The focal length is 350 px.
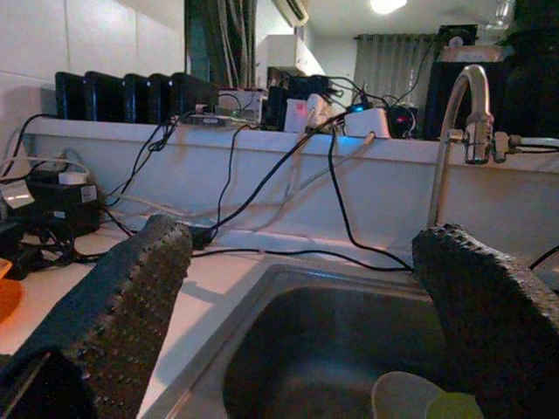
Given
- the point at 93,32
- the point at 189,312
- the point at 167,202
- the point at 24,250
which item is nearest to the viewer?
the point at 189,312

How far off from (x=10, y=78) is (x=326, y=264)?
77.3 cm

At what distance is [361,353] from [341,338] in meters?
0.041

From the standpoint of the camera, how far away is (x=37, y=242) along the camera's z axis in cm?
63.1

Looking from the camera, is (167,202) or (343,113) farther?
(167,202)

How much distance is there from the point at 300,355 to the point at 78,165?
1.995 ft

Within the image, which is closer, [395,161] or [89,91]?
[395,161]

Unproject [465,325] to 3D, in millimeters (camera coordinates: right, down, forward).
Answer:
(42, 27, 79)

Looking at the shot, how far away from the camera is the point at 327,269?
2.045ft

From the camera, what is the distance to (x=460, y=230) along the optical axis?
0.092m

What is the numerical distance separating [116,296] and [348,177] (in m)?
0.582

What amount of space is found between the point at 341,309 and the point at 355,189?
0.207 meters

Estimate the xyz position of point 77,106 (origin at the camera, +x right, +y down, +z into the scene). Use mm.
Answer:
(-469, -230, 813)

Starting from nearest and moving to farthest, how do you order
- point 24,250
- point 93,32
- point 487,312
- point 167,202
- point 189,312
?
point 487,312, point 189,312, point 24,250, point 167,202, point 93,32

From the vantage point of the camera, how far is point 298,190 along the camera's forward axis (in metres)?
0.640

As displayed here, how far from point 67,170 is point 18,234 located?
0.258m

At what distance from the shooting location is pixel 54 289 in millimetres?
497

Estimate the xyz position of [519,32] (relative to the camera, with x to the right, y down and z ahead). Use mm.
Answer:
(444, -318, 644)

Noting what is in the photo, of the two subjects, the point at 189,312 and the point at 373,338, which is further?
the point at 373,338

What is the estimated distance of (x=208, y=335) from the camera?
415 millimetres

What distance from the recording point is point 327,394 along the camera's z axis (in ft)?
1.808

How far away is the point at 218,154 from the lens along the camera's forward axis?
674 millimetres

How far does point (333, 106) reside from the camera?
66.9cm
